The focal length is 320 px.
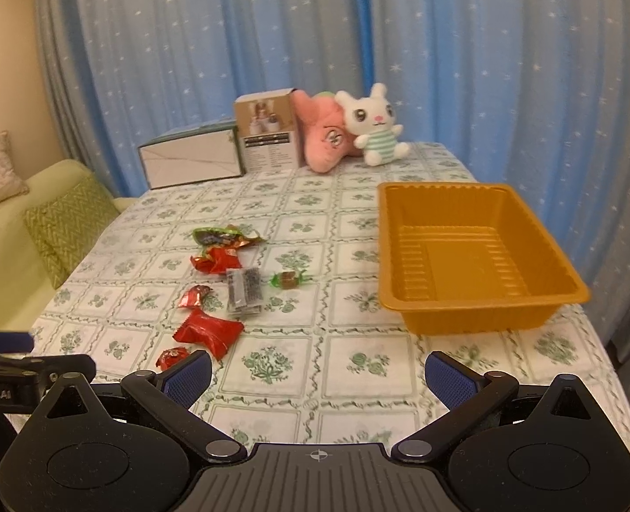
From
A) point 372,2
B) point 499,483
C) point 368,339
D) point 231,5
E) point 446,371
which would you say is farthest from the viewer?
point 231,5

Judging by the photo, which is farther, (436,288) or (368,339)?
(436,288)

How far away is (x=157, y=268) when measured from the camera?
0.484 meters

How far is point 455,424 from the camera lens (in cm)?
6.1

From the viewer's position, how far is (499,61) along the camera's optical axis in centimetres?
68.6

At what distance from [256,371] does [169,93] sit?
3.802ft

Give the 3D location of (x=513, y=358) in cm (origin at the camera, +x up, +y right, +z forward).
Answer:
(-9.9, 19.7, 27.1)

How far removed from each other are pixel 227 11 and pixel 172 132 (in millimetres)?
487

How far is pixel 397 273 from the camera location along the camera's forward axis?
0.356m

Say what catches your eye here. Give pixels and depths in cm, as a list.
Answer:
- orange ribbed plastic tray [477,253]: 41.9 cm

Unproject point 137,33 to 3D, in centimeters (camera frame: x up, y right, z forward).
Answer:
(89.1, -69.6, 93.0)

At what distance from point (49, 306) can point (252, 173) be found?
0.538m

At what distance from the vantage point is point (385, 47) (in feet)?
2.405

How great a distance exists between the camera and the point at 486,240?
1.449ft

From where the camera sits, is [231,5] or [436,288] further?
[231,5]

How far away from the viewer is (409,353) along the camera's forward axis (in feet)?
0.987

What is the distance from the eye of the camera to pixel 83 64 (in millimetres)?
1056

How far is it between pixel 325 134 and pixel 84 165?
1.319 meters
